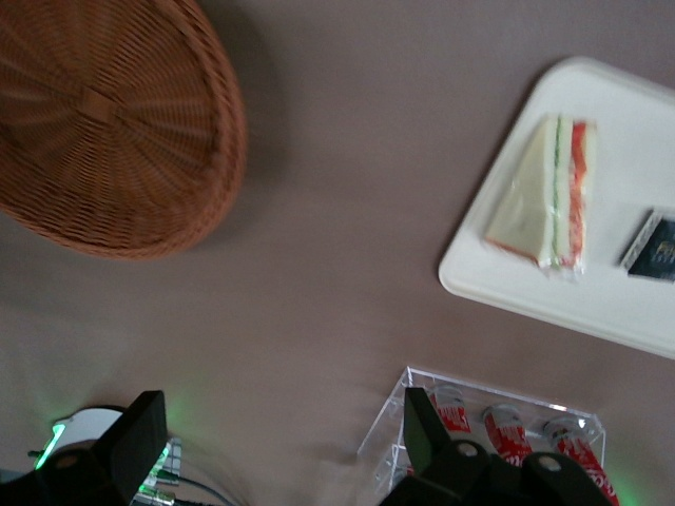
From the camera's viewpoint, the farther of pixel x=225, y=226 and the sandwich @ x=543, y=195 is pixel x=225, y=226.
Of the pair pixel x=167, y=329 and the basket @ x=105, y=127, the one farther out is pixel x=167, y=329.
The camera is separated from pixel x=616, y=451 by 64.5 cm.
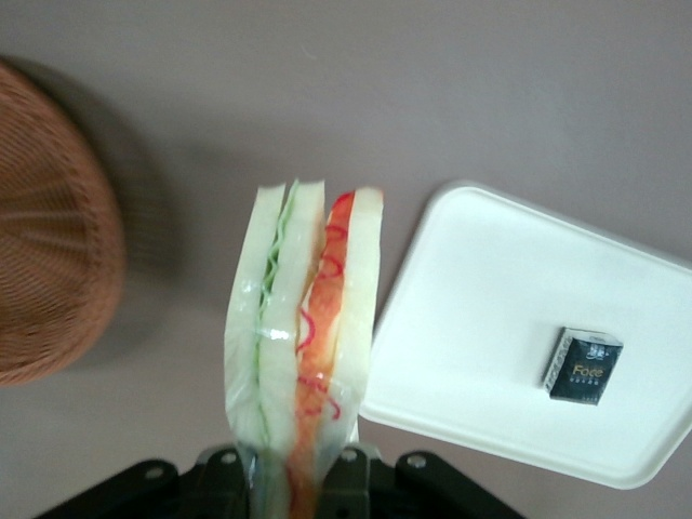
From the camera's viewpoint, the farther of the sandwich @ x=303, y=346 and pixel x=617, y=58 is pixel x=617, y=58.
The camera is separated from pixel x=144, y=335 by 42.2 cm.
